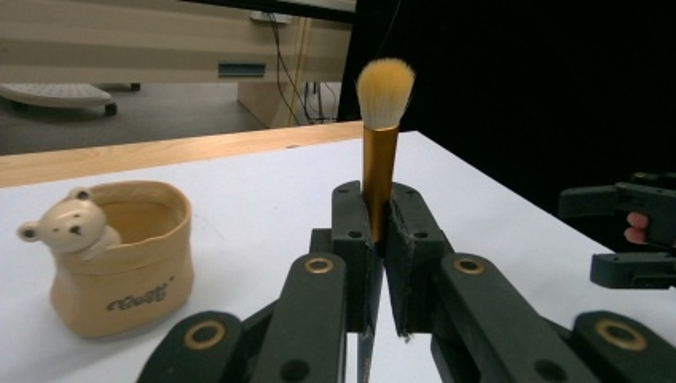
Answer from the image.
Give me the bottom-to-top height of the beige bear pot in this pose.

Around 0.102 m

